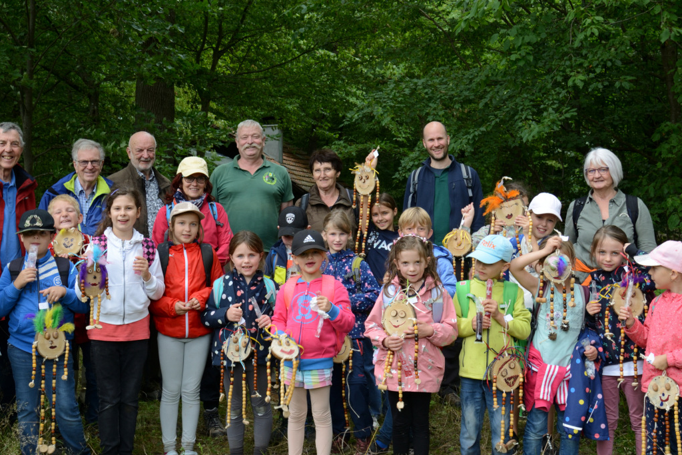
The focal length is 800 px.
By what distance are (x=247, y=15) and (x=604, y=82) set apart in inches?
250

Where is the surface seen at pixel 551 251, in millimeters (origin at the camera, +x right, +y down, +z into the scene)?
(1191, 130, 4633)

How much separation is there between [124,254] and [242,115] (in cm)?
810

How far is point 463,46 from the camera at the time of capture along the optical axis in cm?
1121

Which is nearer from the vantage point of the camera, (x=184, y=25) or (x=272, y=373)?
(x=272, y=373)

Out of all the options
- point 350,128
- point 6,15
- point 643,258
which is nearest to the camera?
point 643,258

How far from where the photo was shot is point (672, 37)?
6.27m

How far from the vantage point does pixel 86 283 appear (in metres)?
4.85

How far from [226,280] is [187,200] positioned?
2.32ft

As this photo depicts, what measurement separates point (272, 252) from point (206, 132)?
4.94 meters

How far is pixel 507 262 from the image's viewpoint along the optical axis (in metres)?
4.77

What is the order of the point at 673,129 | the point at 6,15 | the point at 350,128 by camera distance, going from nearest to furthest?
1. the point at 673,129
2. the point at 6,15
3. the point at 350,128

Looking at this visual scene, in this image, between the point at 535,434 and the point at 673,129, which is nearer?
the point at 535,434

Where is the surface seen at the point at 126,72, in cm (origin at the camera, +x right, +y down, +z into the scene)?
(-232, -167, 844)

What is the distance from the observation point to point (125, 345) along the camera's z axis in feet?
16.3

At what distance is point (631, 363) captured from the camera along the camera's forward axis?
474 centimetres

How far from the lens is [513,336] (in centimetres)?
476

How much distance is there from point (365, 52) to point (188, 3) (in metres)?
4.58

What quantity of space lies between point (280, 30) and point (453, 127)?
191 inches

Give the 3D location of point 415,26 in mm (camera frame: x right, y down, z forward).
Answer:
(1007, -2716, 10750)

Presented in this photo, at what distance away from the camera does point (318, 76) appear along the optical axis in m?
13.1

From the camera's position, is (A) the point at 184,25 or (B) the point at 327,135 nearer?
(A) the point at 184,25

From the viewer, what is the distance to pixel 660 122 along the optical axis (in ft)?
29.6
